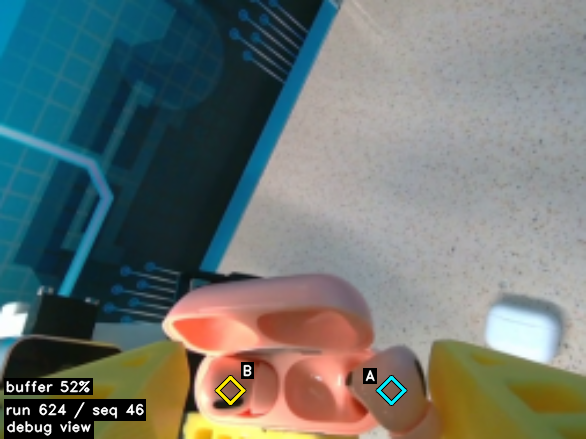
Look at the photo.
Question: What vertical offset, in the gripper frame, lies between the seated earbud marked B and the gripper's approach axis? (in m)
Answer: Down by 0.016 m.

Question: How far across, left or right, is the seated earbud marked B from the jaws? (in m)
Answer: Left by 0.020 m.

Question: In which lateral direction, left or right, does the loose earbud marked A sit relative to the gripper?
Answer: Right.

